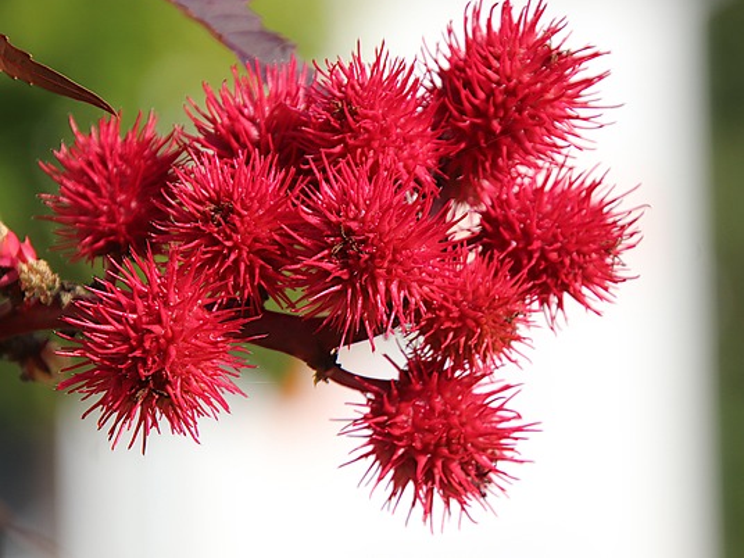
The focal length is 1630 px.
Please compute the straight-line distance between the flower stem @ (308, 347) and the spiky red seed pod @ (508, 97). Give it in inches. Roughly is fine. Don't use digits. -> two inches
I'd like to know the distance between the surface at (174, 369) and the surface at (512, 49). Give it in inches. Roughly is fine. Don't use digits. -> three inches
Checking: how far is the spiky red seed pod @ (508, 97) from my camera right now (inches)? Roughly is fine. Don't use digits. -> nine inches
